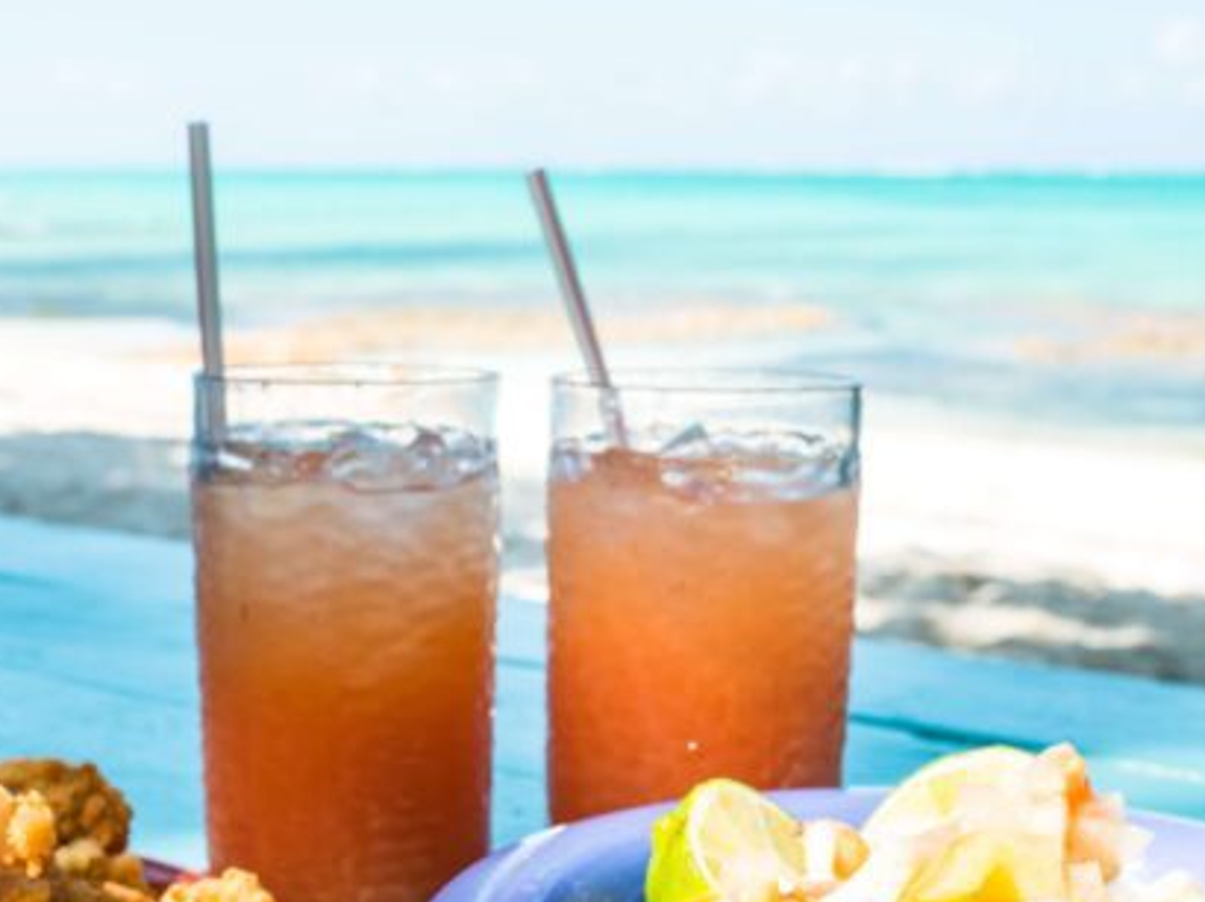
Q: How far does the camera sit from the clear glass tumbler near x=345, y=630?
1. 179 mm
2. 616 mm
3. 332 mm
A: 2
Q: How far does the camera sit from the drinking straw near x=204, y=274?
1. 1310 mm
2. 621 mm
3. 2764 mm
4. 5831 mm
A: 2
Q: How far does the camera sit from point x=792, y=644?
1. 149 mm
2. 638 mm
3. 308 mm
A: 2
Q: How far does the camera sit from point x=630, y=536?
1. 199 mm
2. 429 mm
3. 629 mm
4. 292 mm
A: 3
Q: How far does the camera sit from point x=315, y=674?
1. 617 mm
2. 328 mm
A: 1
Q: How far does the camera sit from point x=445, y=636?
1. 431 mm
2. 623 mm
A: 2
